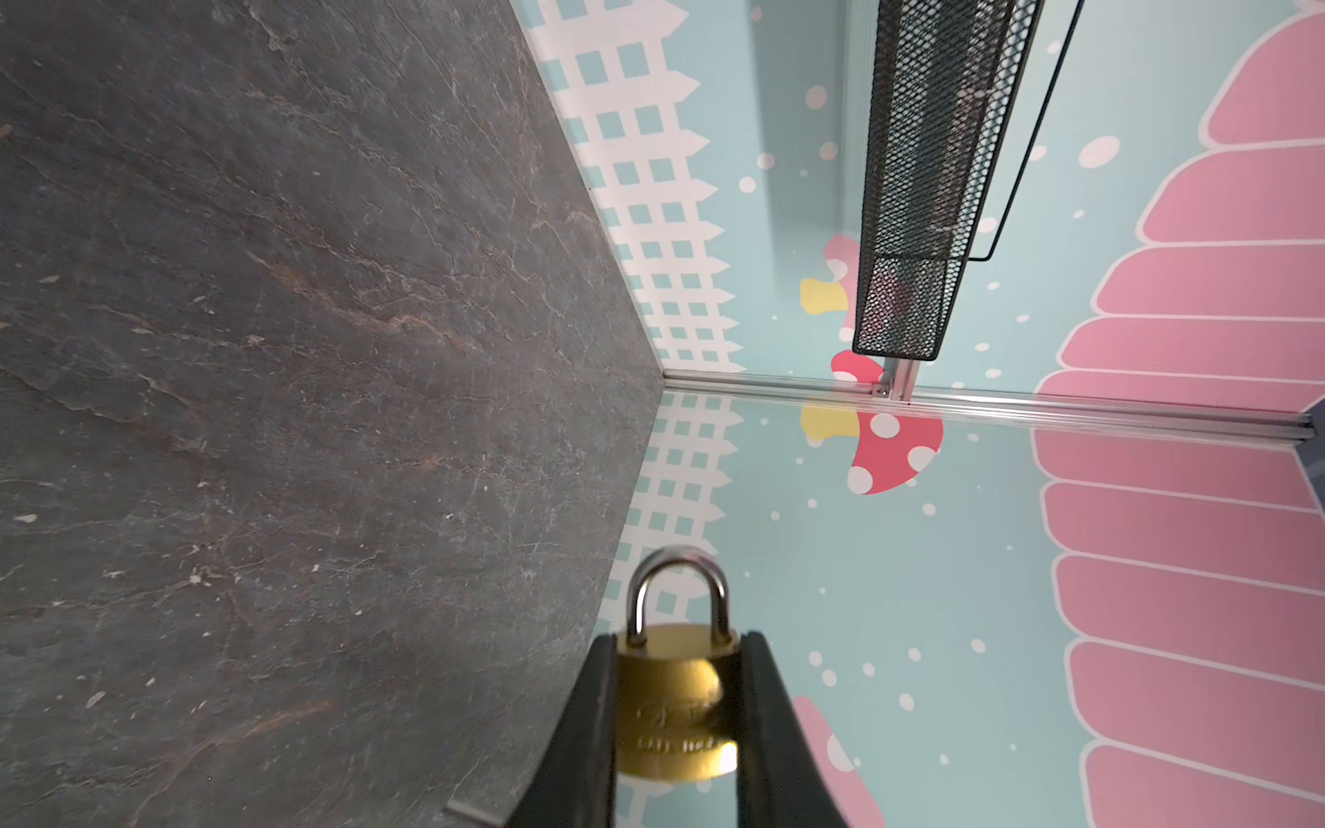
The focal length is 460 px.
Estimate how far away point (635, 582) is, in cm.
9.1
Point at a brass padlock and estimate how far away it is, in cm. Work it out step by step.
Pixel: (678, 662)
Opposite edges: (617, 663), (739, 664)
Size in the image = √((739 - 617)² + (664 - 663)²) = 122 px
Physical size ≈ 2.2 cm
Depth = focal length × physical size / size in the image = 460 × 2.2 / 122 = 8.3 cm
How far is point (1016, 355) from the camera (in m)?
0.70
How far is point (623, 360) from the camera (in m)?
0.73
